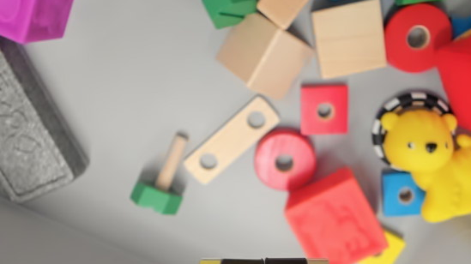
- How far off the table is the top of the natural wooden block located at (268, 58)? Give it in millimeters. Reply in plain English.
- It reaches 30 mm.
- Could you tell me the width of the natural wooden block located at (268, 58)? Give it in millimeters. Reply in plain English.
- Probably around 56 mm.
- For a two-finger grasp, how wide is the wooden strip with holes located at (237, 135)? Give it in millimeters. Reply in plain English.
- About 25 mm across.
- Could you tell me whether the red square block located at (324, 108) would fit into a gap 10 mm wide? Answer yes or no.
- No.
